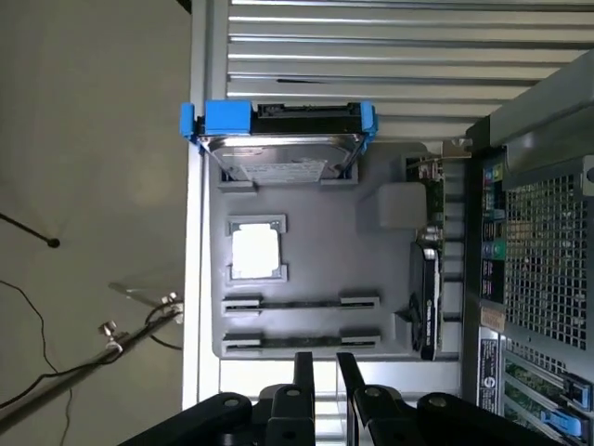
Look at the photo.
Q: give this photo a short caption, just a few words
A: robot gripper over computer parts
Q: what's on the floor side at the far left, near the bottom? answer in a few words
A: a metal pole with black cables
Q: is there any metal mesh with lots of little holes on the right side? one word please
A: yes
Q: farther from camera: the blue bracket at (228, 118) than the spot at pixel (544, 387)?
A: no
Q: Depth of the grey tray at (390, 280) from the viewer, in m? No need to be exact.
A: about 0.36 metres
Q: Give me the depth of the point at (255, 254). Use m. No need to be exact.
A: about 0.34 metres
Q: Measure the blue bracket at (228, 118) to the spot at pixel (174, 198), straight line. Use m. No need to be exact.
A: about 1.10 metres
